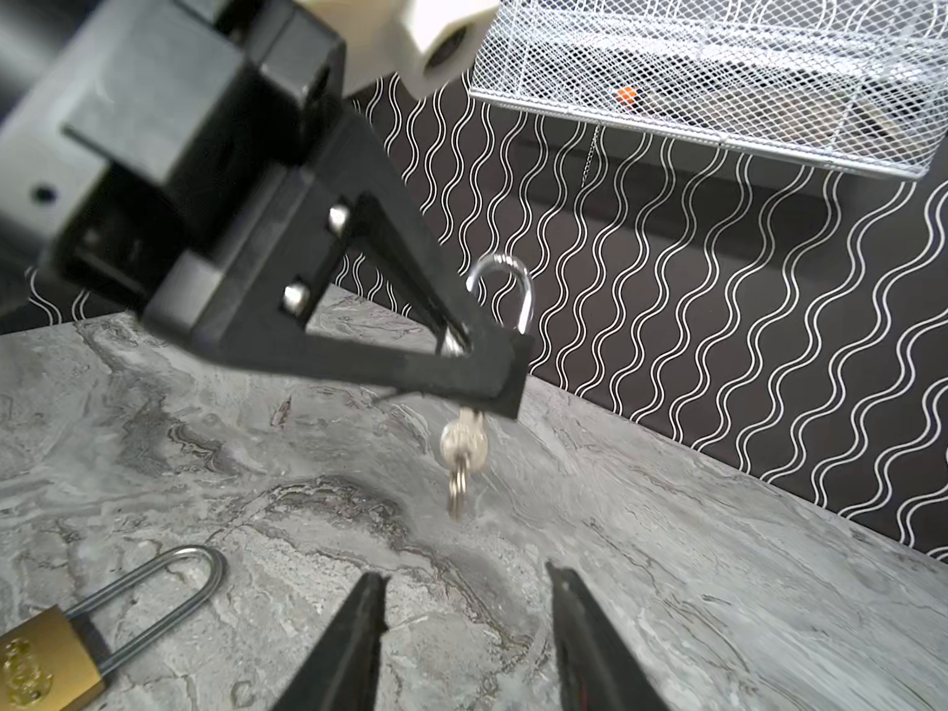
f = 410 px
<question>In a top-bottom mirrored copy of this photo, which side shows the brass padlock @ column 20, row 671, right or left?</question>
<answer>left</answer>
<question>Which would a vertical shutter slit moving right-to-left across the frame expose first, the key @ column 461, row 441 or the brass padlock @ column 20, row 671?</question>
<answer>the key</answer>
